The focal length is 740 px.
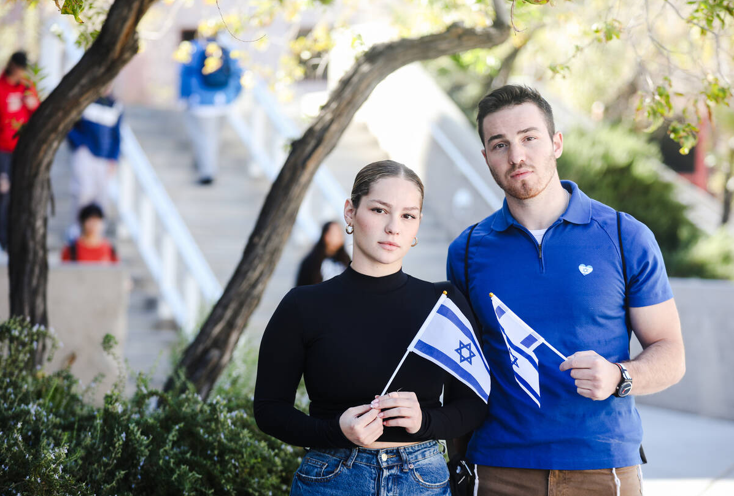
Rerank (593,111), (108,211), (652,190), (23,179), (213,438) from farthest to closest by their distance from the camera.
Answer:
(593,111), (652,190), (108,211), (23,179), (213,438)

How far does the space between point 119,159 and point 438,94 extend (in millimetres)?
4729

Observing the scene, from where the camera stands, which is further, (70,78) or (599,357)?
(70,78)

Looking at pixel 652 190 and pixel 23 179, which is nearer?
pixel 23 179

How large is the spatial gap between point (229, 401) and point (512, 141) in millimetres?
2432

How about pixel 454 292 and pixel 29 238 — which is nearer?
pixel 454 292

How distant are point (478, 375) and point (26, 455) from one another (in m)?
1.91

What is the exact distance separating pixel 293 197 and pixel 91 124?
5.03 meters

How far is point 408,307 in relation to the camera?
98.0 inches

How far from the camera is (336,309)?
2.41m

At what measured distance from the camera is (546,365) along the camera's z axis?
2.59 m

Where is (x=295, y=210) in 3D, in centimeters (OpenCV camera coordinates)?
(-43, -23, 450)

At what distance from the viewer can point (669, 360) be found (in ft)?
8.37

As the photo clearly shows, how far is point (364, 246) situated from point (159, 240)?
6.89m

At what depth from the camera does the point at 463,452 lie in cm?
283

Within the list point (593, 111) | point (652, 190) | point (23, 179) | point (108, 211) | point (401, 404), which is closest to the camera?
point (401, 404)

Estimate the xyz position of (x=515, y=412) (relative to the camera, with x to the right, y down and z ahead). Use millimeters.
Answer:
(523, 578, 2617)

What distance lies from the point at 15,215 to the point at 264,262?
1.58m

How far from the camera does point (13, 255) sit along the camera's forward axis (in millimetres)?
4598

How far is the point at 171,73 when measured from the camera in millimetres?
19221

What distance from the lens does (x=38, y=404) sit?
378cm

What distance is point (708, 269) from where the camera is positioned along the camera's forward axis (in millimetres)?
10680

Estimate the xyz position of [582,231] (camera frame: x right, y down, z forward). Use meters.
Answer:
(0.78, -0.06, 2.71)
